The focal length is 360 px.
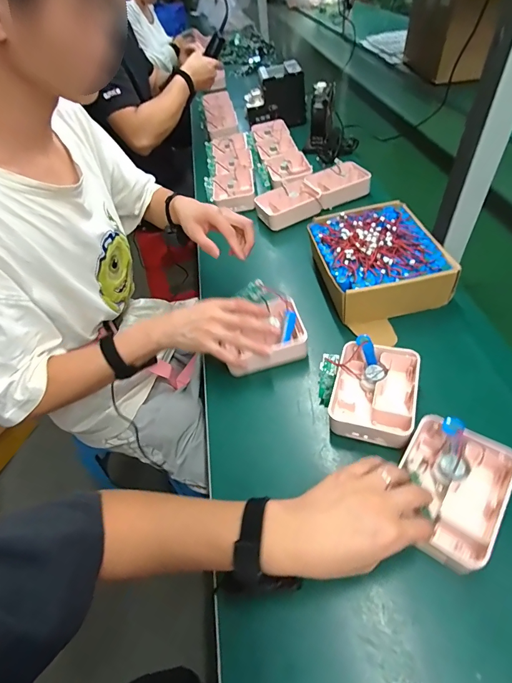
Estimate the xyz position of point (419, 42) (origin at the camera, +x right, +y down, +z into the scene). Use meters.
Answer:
(0.589, -1.078, 1.310)

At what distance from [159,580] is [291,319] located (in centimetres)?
124.8

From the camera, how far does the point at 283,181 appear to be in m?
0.836

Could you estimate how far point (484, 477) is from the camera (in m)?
0.391

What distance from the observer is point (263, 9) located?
1793 millimetres

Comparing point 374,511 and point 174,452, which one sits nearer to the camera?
point 374,511

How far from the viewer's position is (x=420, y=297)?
0.553 m

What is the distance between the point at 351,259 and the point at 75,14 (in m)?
0.445

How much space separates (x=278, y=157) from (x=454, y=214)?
56.0cm

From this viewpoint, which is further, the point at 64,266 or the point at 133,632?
the point at 133,632

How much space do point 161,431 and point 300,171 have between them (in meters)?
0.670

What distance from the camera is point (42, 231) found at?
51.1cm

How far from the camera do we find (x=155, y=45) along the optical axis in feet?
5.694

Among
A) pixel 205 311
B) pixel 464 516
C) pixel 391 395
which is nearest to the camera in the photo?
pixel 464 516

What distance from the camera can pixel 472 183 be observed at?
49.4cm

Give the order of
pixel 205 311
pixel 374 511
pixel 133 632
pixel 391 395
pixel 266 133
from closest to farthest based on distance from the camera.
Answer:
pixel 374 511, pixel 391 395, pixel 205 311, pixel 266 133, pixel 133 632

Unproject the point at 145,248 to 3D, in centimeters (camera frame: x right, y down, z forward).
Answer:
(-41.0, -34.5, 135.1)

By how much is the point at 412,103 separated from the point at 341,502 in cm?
161.4

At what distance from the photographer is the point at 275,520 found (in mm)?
320

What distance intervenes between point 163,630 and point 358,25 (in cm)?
306.3

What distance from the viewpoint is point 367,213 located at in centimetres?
65.0

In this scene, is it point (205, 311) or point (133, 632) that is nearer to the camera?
point (205, 311)

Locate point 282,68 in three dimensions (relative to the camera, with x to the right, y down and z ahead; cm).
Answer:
(8.0, -82.1, 109.4)
